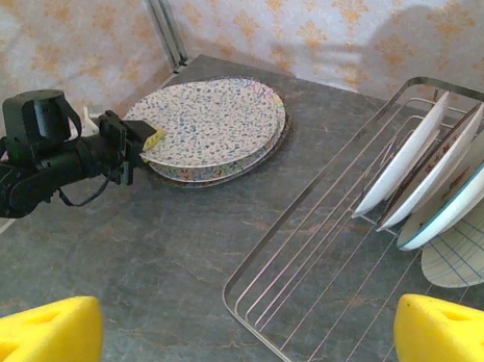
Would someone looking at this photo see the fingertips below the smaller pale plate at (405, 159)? Yes.
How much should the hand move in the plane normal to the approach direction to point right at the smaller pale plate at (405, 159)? Go 157 mm right and 102 mm down.
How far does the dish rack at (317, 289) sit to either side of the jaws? 86 mm right, approximately.
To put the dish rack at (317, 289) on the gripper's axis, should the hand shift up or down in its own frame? Shift down.
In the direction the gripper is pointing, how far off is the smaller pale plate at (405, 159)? Around 295 mm to go.
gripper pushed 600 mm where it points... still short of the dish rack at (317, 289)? No
